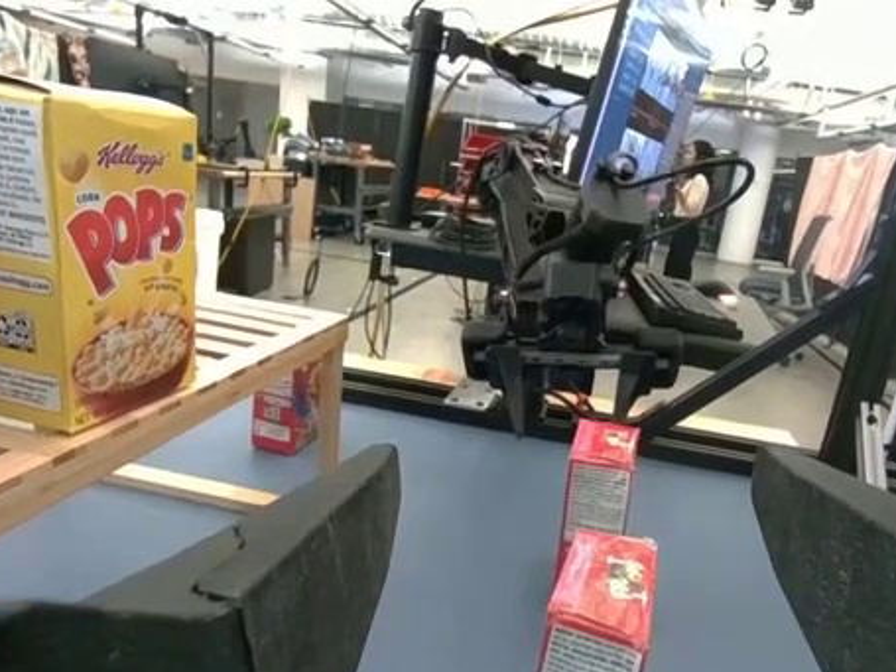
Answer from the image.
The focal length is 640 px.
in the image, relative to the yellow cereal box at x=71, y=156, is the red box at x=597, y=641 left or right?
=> right
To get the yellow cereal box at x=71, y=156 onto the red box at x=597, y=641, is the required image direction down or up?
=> down
